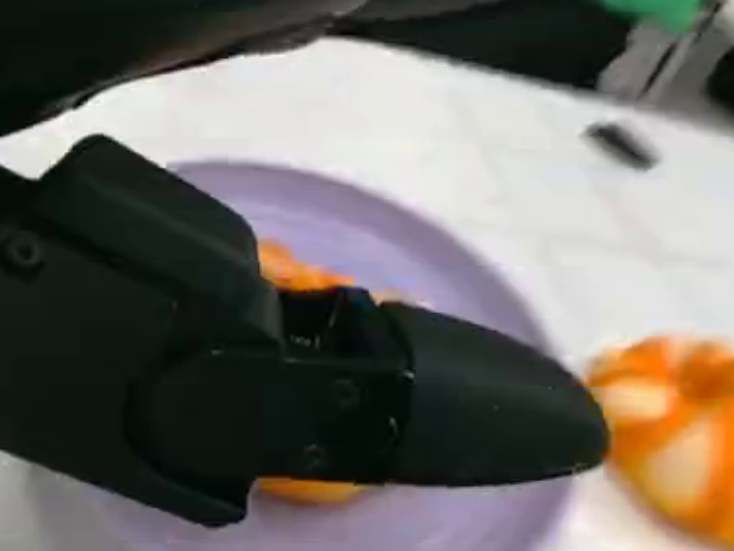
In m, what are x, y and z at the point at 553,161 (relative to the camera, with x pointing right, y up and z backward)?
(0.129, 0.079, -0.523)

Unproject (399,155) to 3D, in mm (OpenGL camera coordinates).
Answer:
(19, 72, -454)

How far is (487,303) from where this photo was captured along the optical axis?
1.088ft

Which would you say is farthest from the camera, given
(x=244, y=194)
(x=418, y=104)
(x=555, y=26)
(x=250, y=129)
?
(x=555, y=26)

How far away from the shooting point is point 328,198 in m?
0.35

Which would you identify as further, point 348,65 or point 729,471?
point 348,65

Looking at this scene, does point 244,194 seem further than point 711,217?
No

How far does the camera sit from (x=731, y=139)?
2.311 feet

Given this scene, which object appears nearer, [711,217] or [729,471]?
[729,471]

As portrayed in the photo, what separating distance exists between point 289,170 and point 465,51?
1.638 ft

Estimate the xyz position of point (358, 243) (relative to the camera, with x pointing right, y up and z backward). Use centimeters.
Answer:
(-0.4, 1.5, -34.8)

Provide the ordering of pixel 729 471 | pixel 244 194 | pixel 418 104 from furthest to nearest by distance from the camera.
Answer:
pixel 418 104 > pixel 244 194 > pixel 729 471

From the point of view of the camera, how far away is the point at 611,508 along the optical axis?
296mm

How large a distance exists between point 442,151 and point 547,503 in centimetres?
26.8

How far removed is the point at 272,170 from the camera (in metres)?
0.34

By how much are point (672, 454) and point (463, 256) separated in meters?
0.12

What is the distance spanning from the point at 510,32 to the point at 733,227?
1.107 ft

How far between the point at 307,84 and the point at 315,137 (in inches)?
2.57

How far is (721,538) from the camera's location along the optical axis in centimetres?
28.9

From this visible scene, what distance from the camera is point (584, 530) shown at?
0.28 m

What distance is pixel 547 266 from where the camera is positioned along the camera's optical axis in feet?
1.36

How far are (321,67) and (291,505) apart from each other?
0.34m

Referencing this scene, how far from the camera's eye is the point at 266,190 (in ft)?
1.11
